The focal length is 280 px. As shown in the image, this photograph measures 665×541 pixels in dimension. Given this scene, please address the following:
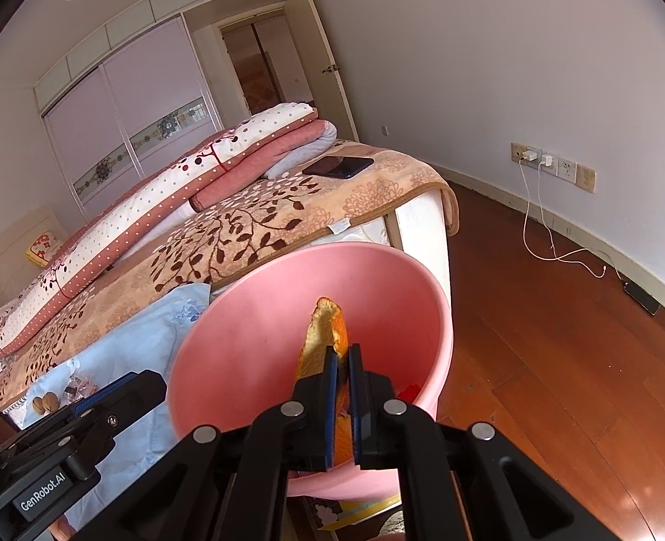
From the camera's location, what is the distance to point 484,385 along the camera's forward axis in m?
0.567

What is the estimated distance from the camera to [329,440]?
0.223 feet

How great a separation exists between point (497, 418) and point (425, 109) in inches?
62.96

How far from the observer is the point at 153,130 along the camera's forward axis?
196.8cm

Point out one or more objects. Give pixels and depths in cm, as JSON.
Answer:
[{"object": "orange peel", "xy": [325, 339], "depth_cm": 11.6}]

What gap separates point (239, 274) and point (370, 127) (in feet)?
7.257

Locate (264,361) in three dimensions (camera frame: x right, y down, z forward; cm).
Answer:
(-7.7, 10.1, 29.7)

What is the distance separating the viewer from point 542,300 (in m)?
0.685

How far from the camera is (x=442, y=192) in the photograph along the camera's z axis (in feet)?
1.483

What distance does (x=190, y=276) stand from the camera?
0.421 metres

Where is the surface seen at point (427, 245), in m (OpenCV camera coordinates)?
(0.179, -0.049, 0.513)

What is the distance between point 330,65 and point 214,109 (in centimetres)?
110.0

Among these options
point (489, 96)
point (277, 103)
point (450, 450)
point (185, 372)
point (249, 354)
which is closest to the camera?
point (450, 450)

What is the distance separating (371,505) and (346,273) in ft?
0.920

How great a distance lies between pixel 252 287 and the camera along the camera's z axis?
27.8 centimetres

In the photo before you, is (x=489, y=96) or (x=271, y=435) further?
(x=489, y=96)

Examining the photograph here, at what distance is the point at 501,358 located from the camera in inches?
23.81

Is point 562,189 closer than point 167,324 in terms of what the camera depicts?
No
